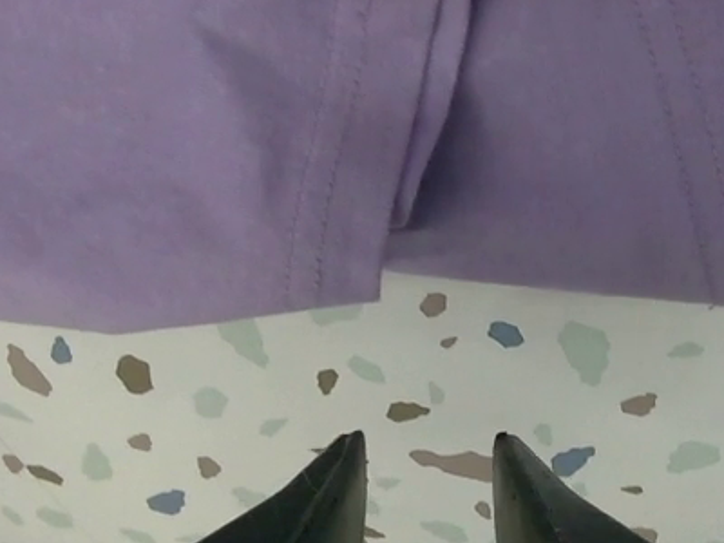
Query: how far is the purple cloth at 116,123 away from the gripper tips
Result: Approximately 109 millimeters.
